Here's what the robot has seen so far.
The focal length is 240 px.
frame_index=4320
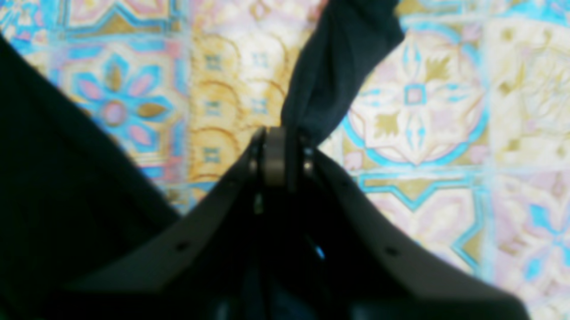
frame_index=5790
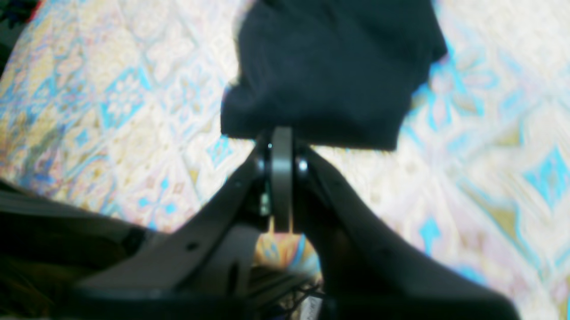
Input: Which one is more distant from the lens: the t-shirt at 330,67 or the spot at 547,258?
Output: The t-shirt at 330,67 is further.
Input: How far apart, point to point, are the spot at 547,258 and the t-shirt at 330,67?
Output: Looks like 8.1 inches.
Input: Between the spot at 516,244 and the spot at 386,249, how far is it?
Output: Roughly 6.2 inches in a straight line.
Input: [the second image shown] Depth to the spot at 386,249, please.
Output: The camera is 2.2 inches from the spot at 386,249.
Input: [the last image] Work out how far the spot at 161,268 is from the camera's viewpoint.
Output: Looks like 2.0 inches.
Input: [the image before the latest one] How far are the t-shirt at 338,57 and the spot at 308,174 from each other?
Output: That's roughly 2.8 inches.
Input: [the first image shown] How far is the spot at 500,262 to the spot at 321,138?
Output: Just about 4.9 inches.
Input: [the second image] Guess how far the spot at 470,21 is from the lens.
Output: Estimated at 7.7 inches.
